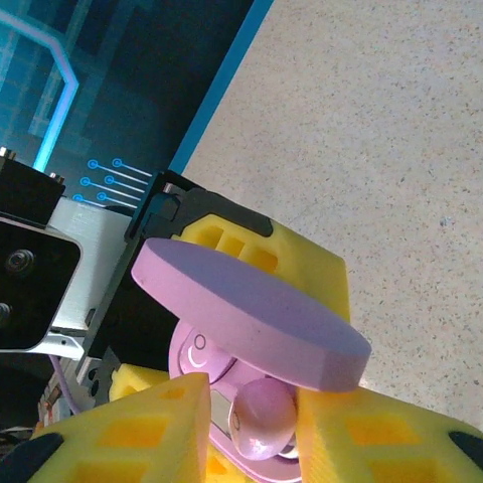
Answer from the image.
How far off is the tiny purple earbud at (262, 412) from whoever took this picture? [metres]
approximately 0.085m

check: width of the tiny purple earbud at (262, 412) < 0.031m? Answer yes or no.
yes

